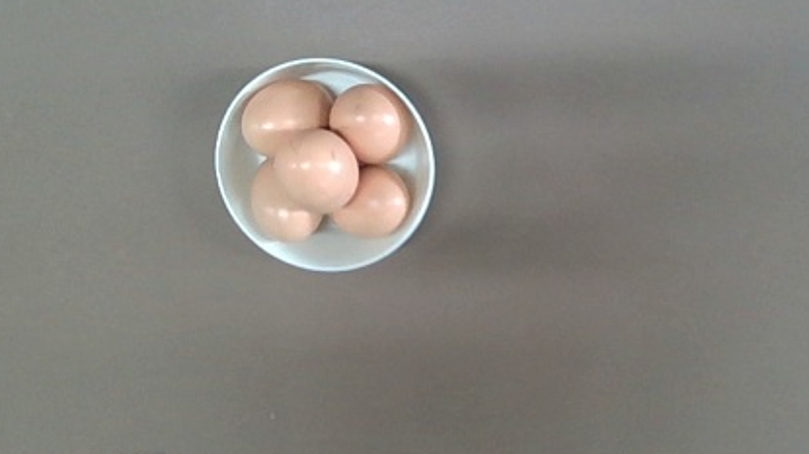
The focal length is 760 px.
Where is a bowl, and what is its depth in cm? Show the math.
Position in the image: (330, 250)
Endpoints: (215, 165), (433, 165)
Size in the image = 433 - 215 = 218 px
Real size ≈ 12.2 cm
Distance from the camera = focal length · real size / size in the image = 760 · 12.2 / 218 = 42.5 cm
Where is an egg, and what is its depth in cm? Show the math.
Position in the image: (285, 108)
Endpoints: (242, 134), (324, 90)
Size in the image = √((324 - 242)² + (134 - 90)²) = 93 px
Real size ≈ 5.0 cm
Distance from the camera = focal length · real size / size in the image = 760 · 5.0 / 93 = 40.9 cm
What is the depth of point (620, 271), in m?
0.470
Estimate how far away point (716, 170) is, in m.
0.451
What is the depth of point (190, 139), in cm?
45.3
